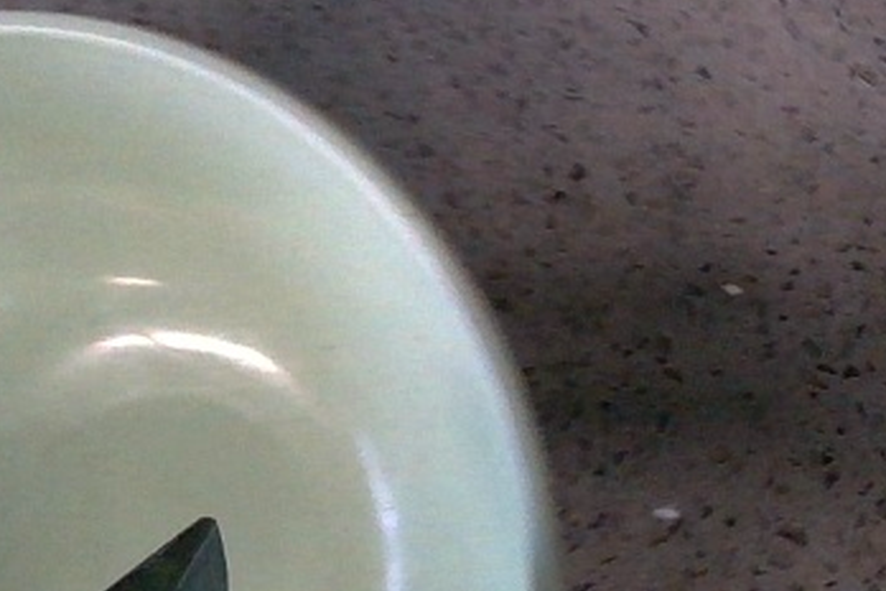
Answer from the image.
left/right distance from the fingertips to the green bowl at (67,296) left by 2.9 in
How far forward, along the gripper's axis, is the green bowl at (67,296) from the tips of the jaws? 1.9 in
